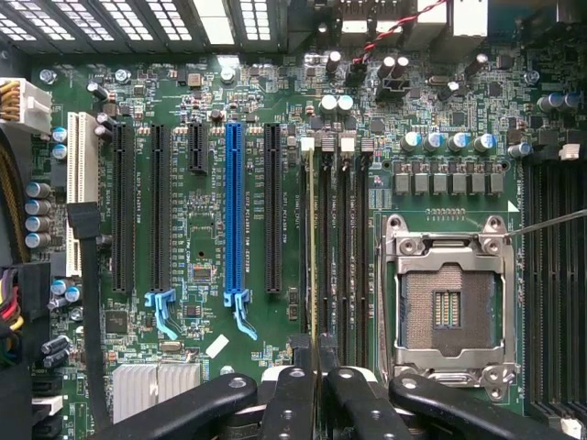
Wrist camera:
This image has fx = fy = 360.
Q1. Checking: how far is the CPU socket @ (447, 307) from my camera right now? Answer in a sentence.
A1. The camera is 0.198 m from the CPU socket @ (447, 307).

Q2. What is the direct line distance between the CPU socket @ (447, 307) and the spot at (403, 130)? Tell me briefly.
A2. roughly 0.101 m

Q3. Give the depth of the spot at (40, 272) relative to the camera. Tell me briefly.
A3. Maybe 0.191 m.

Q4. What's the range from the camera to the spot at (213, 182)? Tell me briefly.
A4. About 0.201 m.

